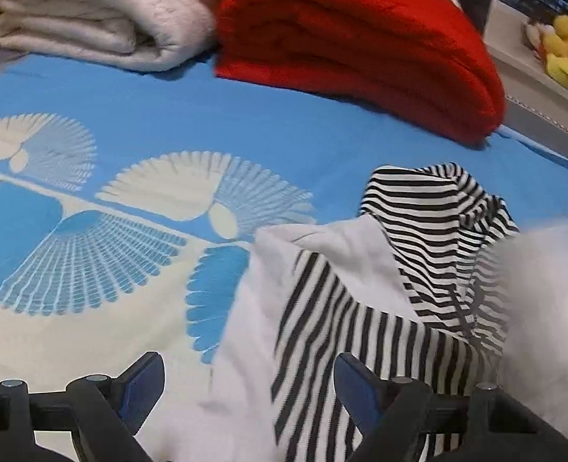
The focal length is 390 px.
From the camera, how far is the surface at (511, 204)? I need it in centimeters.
59.5 cm.

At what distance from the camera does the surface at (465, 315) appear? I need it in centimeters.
37.4 cm.

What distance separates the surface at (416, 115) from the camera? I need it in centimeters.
68.3 cm.

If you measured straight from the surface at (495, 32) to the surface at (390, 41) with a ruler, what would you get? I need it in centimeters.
95.8 cm.

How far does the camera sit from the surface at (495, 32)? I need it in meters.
1.156 m.

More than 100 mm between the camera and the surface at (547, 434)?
No.

